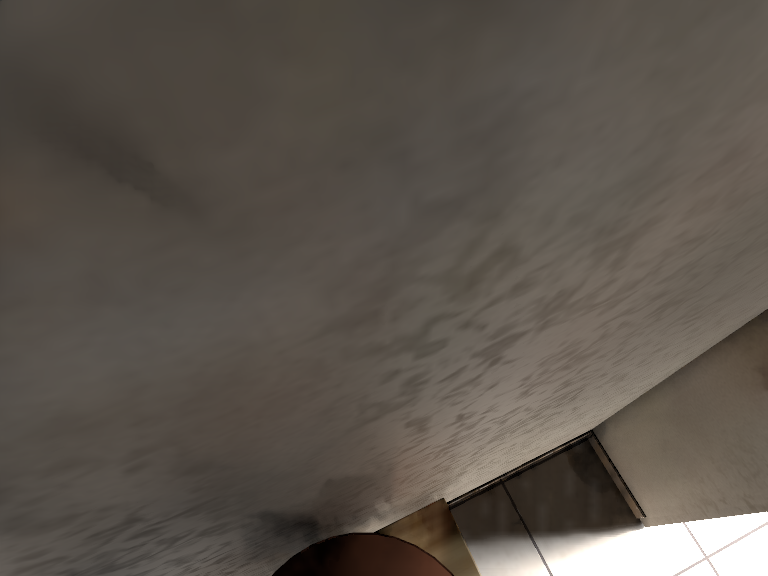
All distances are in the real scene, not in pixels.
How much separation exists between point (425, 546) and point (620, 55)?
1049 millimetres

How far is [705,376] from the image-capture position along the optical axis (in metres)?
1.16

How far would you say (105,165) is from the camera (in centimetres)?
10.5

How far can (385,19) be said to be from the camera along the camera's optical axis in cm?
10.5

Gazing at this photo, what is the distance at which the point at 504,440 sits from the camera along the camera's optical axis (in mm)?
875

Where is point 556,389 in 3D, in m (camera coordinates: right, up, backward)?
(0.199, -0.117, -0.640)

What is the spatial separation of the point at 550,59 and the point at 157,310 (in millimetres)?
122

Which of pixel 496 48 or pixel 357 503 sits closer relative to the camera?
pixel 496 48

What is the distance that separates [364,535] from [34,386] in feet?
1.60

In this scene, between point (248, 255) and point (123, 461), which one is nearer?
point (248, 255)

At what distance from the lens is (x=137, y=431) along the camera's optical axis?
0.714ft

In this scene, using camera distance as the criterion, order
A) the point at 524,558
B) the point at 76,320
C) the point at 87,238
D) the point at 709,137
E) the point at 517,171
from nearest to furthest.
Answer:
1. the point at 87,238
2. the point at 76,320
3. the point at 517,171
4. the point at 709,137
5. the point at 524,558

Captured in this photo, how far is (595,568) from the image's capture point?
167.6 centimetres

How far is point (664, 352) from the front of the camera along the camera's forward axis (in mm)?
809

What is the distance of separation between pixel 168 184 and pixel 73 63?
0.03 meters

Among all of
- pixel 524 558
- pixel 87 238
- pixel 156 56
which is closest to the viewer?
pixel 156 56

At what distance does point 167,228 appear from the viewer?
0.418 feet

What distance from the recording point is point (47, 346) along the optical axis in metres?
0.14

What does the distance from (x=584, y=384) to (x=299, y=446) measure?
0.48 meters

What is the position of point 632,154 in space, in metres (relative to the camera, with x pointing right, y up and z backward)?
(0.090, 0.048, -0.201)

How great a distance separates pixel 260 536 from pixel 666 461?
122.1 centimetres

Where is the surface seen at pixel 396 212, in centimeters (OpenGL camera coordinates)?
(0.4, 2.2, -16.5)

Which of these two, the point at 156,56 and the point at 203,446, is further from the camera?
the point at 203,446
